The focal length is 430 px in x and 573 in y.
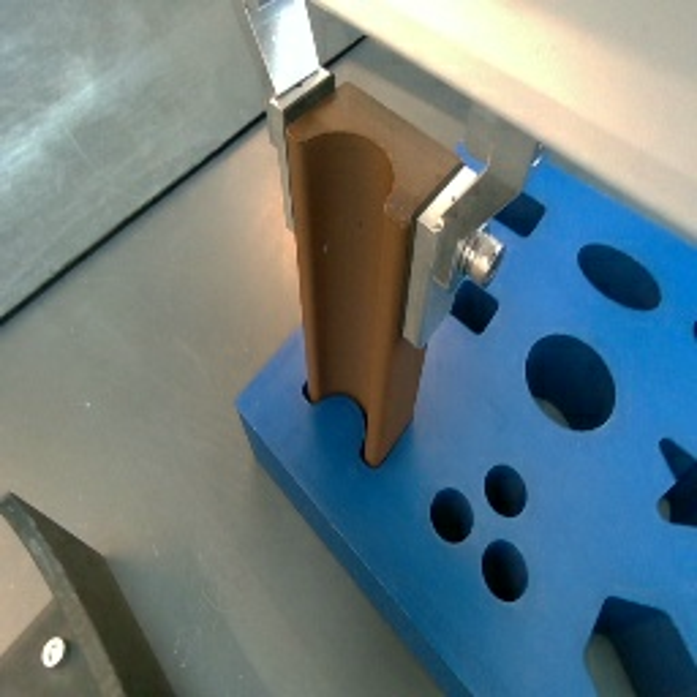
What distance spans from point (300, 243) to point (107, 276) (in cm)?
24.5

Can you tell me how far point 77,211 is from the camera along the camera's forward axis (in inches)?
12.99

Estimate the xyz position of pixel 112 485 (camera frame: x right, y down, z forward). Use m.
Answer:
(-0.136, 0.062, 0.252)

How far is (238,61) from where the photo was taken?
1.280 feet

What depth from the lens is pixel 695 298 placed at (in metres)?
0.230

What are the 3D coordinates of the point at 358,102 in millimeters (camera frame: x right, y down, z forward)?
(5, -56, 129)

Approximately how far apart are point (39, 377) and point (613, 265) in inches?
14.78

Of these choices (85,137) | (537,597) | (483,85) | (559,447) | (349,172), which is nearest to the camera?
(483,85)

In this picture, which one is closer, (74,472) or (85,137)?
(74,472)

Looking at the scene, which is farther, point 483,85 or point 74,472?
point 74,472

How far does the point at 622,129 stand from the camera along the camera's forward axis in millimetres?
65

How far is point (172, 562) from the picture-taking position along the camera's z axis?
232 mm

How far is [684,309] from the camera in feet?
0.745

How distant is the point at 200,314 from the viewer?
30.4cm

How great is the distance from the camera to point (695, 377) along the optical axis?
0.209 metres

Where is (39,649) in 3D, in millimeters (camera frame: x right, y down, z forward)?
(-153, 115, 214)

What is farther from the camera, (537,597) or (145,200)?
(145,200)

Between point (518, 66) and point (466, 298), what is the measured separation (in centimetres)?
18.5

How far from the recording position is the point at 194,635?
0.216 metres

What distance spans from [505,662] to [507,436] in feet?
0.238

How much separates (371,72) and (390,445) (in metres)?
0.337

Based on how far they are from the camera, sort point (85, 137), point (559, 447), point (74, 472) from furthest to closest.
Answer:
point (85, 137)
point (74, 472)
point (559, 447)

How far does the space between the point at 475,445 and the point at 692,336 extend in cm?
12.8
